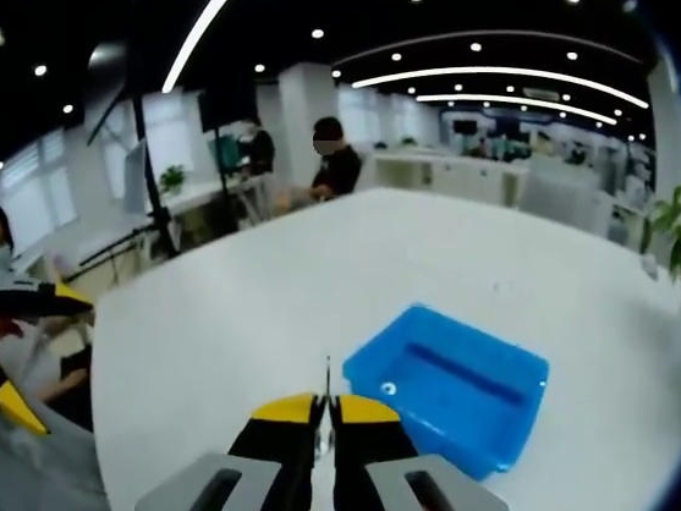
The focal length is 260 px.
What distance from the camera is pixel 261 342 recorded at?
0.32 m

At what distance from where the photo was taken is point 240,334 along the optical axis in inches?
13.22

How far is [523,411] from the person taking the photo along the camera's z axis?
0.17m

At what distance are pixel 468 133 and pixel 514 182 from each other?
7.185 feet

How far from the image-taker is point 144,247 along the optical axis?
1.70 metres

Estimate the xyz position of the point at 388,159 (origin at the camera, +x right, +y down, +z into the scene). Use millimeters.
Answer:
(606, -1201, 3059)

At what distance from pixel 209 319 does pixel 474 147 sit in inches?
203.41

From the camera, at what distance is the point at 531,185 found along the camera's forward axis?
1.03m

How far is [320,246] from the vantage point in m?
0.59

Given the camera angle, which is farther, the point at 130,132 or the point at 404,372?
the point at 130,132

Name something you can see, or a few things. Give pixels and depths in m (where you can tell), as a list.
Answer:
- tweezers (328, 377)
- container (456, 394): 0.220 m
- small ring (388, 389)

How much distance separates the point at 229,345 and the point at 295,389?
0.404 ft

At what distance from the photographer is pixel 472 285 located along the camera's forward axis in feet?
1.31

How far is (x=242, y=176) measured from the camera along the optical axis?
2138mm

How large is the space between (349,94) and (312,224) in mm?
4826

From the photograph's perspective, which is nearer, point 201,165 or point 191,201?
point 191,201

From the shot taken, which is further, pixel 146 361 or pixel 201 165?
pixel 201 165

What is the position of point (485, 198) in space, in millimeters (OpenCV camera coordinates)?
(1359, -537, 2107)
